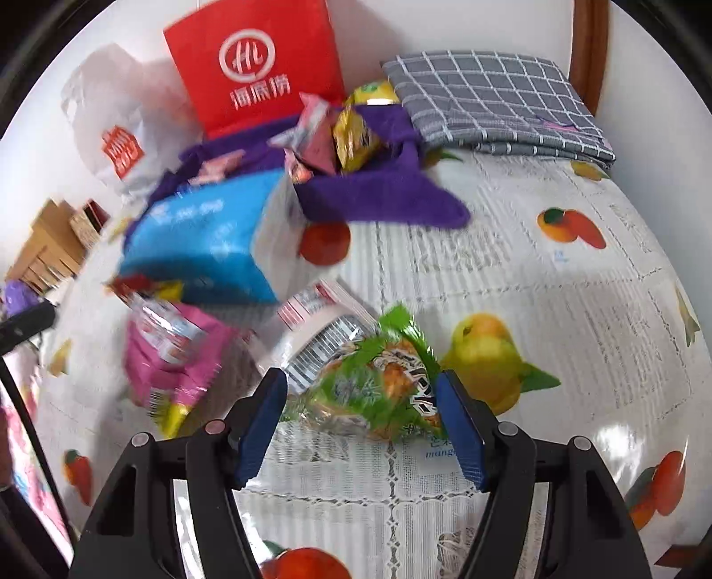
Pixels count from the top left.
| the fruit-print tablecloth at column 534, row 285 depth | 16.6 centimeters |
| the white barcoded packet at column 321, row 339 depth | 14.7 centimeters |
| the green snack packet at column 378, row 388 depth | 11.2 centimeters |
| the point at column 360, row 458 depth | 12.5 centimeters |
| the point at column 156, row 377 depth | 11.7 centimeters |
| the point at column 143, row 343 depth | 11.5 centimeters |
